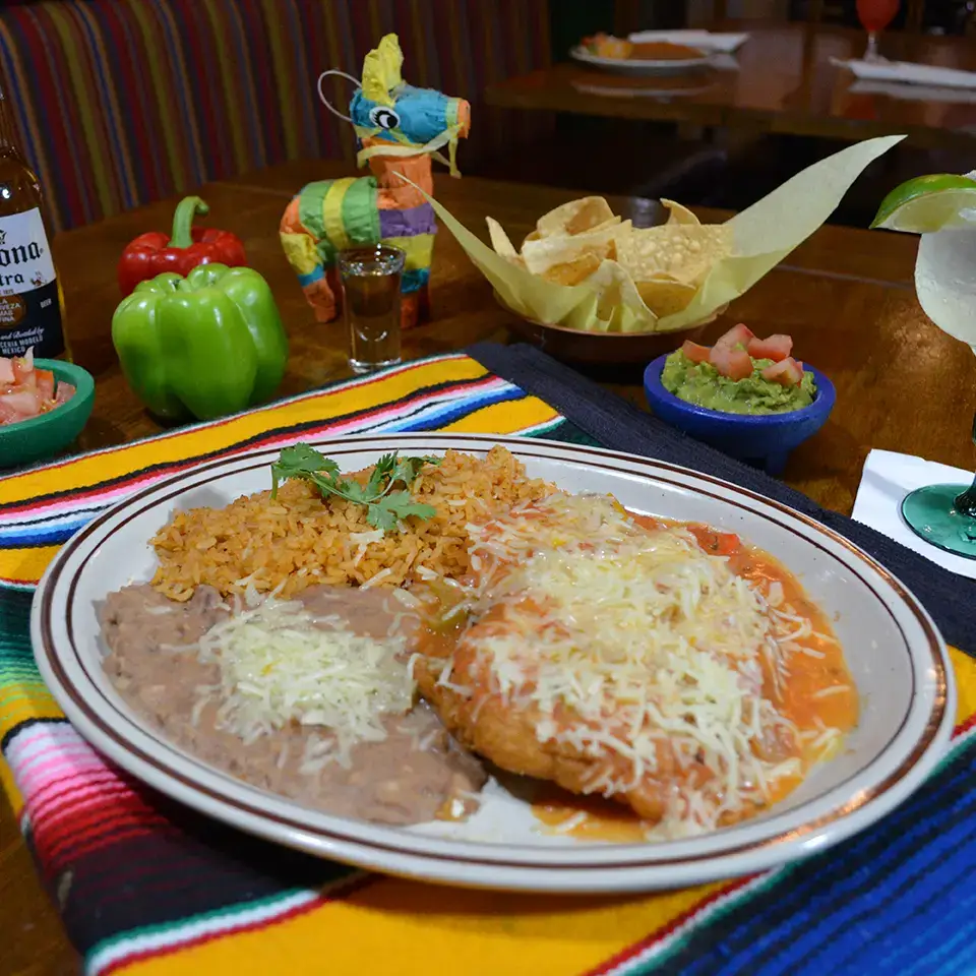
Q1. how far between point (x=974, y=710) and the green bell pepper at (x=201, y=342)
(in millimetres)
A1. ~414mm

Q2. Estimate depth: the green bell pepper at (x=201, y=342). (in millimetres)
A2. ~753mm

Q3. distance from camera to the cilantro sprig? (in millimetres)
A3. ~635mm

Q4. How far away from the viewer does the white dinner plate at (x=508, y=826) sit? (in millimetres)
A4. ~514mm

